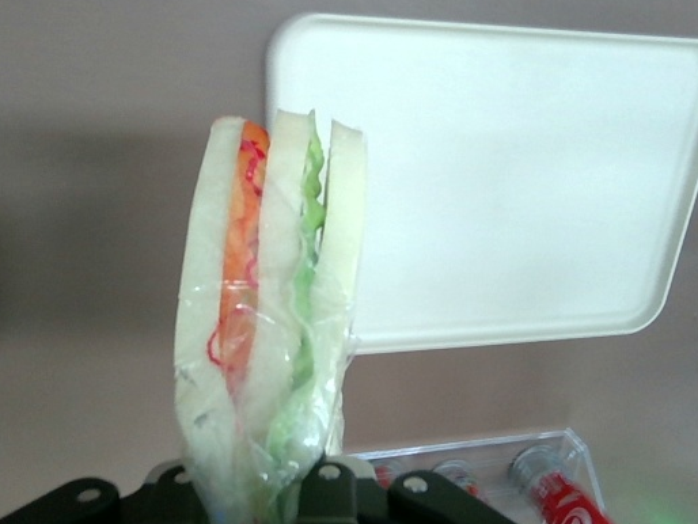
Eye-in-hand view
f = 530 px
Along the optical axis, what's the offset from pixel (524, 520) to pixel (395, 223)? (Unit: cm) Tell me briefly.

Looks like -15 cm.

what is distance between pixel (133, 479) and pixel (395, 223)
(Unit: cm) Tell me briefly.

I'd say 32 cm.

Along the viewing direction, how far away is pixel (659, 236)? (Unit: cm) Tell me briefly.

It's roughly 49 cm from the lens.

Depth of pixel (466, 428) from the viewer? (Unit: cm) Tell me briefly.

Roughly 53 cm from the viewpoint.

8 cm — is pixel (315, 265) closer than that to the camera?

No

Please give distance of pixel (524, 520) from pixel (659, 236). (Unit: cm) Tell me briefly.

Estimated: 34 cm.

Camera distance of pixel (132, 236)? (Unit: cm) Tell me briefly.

I'd say 39 cm.

